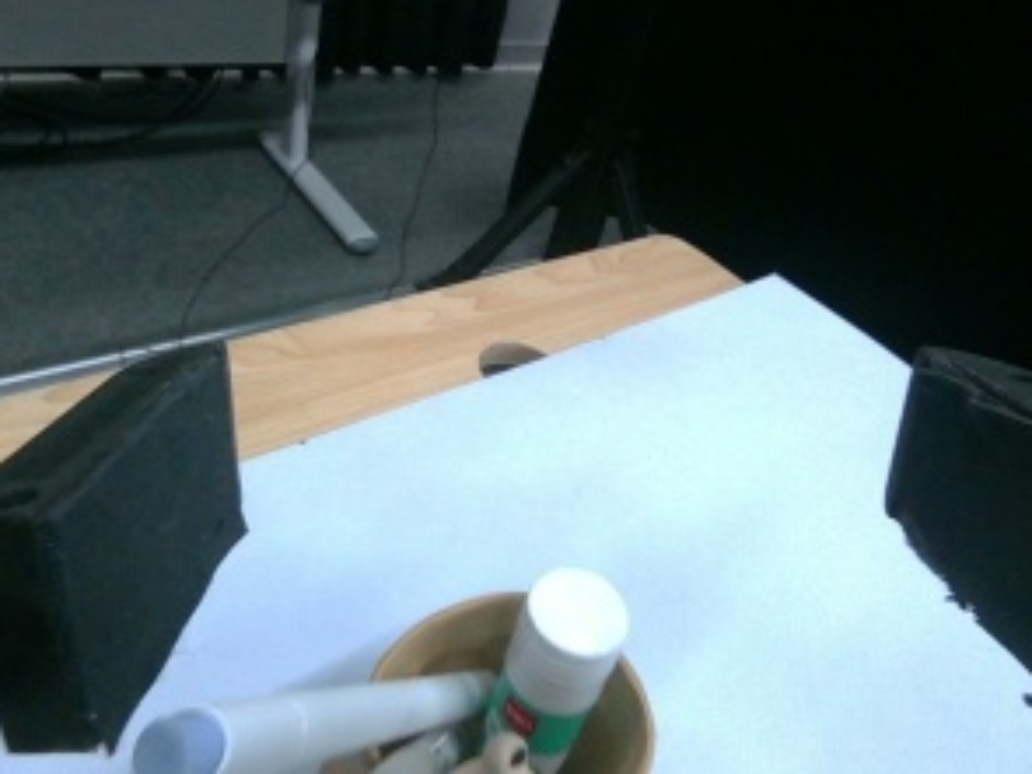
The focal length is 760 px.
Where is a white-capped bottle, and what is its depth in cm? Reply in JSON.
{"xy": [568, 642], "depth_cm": 17.3}
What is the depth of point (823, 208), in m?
1.187
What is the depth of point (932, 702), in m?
0.313
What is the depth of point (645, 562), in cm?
33.6
